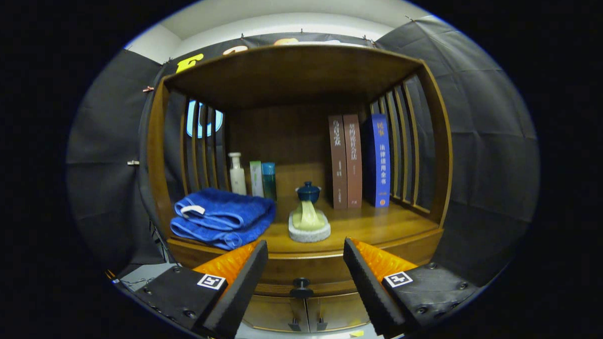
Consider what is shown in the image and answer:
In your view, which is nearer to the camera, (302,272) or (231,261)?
(231,261)

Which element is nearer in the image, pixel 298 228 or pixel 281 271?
pixel 281 271

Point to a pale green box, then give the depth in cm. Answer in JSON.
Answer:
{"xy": [255, 179], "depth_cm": 45.8}

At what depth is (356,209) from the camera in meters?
0.377

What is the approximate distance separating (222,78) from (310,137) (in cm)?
35.4

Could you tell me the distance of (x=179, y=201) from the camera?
0.251 m

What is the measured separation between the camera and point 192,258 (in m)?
0.202

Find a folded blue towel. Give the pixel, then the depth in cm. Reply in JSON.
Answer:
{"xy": [222, 217], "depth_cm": 24.4}

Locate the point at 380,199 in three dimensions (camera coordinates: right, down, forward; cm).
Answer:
(19.9, 8.5, 37.5)

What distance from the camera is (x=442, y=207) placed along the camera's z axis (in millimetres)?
203

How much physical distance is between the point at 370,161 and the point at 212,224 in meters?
0.396

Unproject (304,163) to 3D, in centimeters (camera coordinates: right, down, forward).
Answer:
(1.0, -2.4, 55.3)

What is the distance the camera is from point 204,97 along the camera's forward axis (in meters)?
0.346

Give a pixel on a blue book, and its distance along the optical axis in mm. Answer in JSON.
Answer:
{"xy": [379, 160], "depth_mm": 367}

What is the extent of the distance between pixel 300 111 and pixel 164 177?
46.8 centimetres

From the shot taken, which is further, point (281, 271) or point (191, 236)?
point (191, 236)

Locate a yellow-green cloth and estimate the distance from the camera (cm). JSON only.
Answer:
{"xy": [309, 215], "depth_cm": 25.6}

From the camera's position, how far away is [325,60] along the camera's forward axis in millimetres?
244

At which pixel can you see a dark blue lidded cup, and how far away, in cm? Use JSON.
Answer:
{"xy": [309, 192], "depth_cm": 43.7}

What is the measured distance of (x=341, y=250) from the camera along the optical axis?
208mm

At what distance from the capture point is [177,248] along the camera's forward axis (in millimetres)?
202

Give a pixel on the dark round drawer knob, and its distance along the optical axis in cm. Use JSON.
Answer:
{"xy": [301, 288], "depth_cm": 18.5}

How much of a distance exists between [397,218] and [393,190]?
14.6 cm
